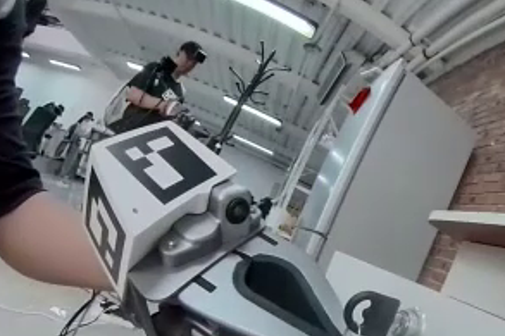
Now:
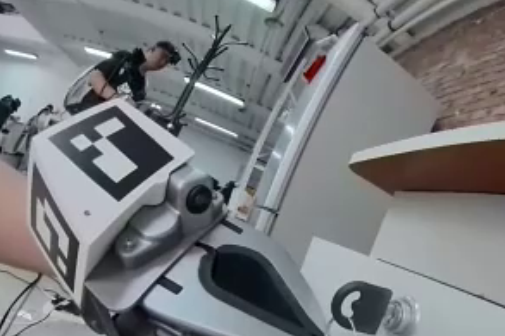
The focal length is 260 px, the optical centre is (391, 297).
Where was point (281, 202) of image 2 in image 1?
[331, 227]
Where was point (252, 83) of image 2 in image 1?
[289, 104]
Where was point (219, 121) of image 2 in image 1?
[257, 139]
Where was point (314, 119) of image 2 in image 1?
[362, 151]
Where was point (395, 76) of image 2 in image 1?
[435, 108]
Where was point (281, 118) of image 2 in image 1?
[322, 142]
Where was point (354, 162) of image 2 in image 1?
[433, 219]
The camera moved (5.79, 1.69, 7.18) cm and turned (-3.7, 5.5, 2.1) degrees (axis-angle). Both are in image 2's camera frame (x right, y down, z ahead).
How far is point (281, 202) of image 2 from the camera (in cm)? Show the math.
Same point in image 1: (331, 227)
Lens distortion: too large to triangulate
Depth by eye ≈ 90.8 cm
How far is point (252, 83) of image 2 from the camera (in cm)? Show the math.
Same point in image 1: (289, 104)
Lens distortion: too large to triangulate
Depth by eye ≈ 369.5 cm
